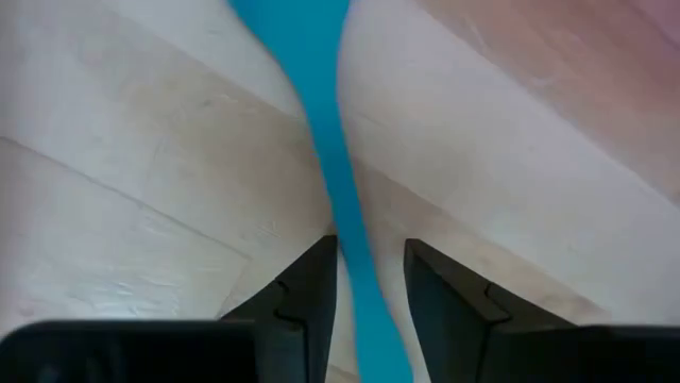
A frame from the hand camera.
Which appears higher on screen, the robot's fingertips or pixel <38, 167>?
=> pixel <38, 167>
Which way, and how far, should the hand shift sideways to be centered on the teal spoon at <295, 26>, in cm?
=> 2.3 cm left
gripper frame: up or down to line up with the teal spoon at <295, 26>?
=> up
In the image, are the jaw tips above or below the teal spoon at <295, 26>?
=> below
